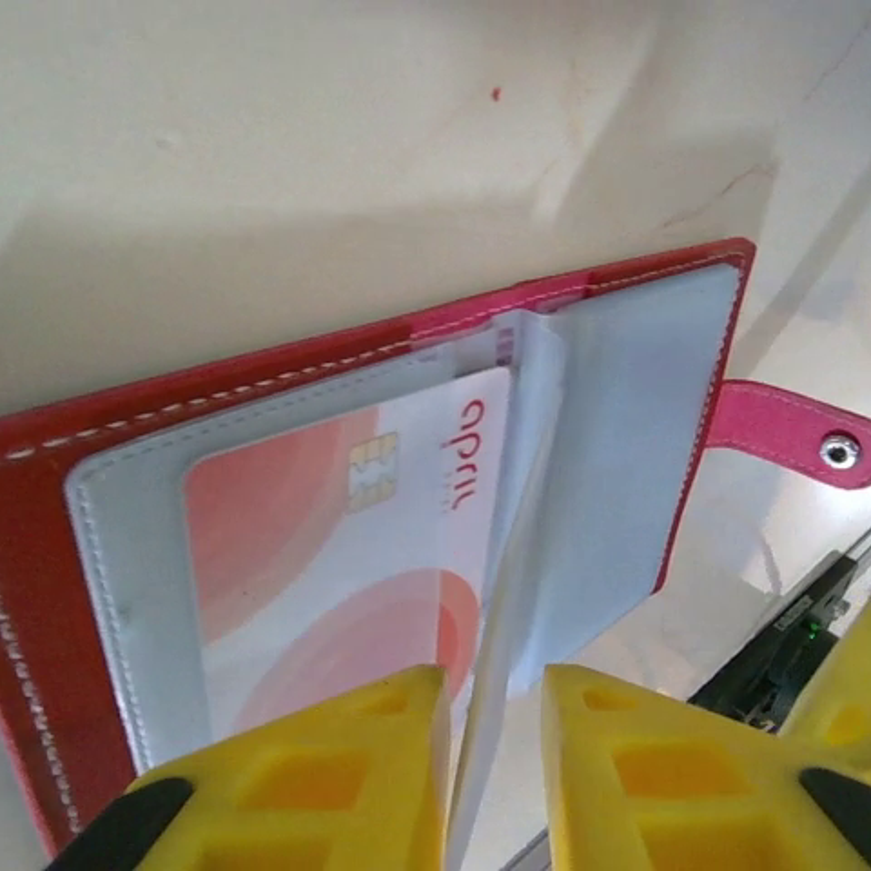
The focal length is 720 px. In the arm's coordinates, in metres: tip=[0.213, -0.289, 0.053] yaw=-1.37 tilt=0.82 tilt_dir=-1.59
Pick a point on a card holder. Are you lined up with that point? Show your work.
Card holder: at (44, 507)
Where the gripper would land, going straight down: (359, 588)
Offset right in the picture ≈ -0.034 m
Offset up in the picture ≈ 0.035 m
Picture right, in the arm's axes = (cos(yaw), sin(yaw)) = (cos(-1.37), sin(-1.37)) = (0.199, -0.980)
Picture up, in the arm's axes = (-sin(yaw), cos(yaw)) = (0.980, 0.199)
Move = offset right × picture right + offset up × picture up = -0.034 × (0.199, -0.980) + 0.035 × (0.980, 0.199) = (0.028, 0.040) m
New position = tip + move = (0.213, -0.289) + (0.028, 0.040) = (0.241, -0.249) m
Length of the move = √(0.028² + 0.040²) = 0.049 m
Lined up (within 0.02 m)? 0.049 ≥ 0.02, so no
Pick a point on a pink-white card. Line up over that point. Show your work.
Pink-white card: at (340, 530)
Where the gripper would land, going straight down: (359, 588)
Offset right in the picture ≈ -0.002 m
Offset up in the picture ≈ 0.013 m
Picture right, in the arm's axes = (cos(yaw), sin(yaw)) = (cos(-1.37), sin(-1.37)) = (0.199, -0.980)
Picture up, in the arm's axes = (-sin(yaw), cos(yaw)) = (0.980, 0.199)
Move = offset right × picture right + offset up × picture up = -0.002 × (0.199, -0.980) + 0.013 × (0.980, 0.199) = (0.012, 0.005) m
New position = tip + move = (0.213, -0.289) + (0.012, 0.005) = (0.225, -0.284) m
Length of the move = √(0.012² + 0.005²) = 0.013 m
Lined up before the move (within 0.02 m)? 0.013 < 0.02, so yes
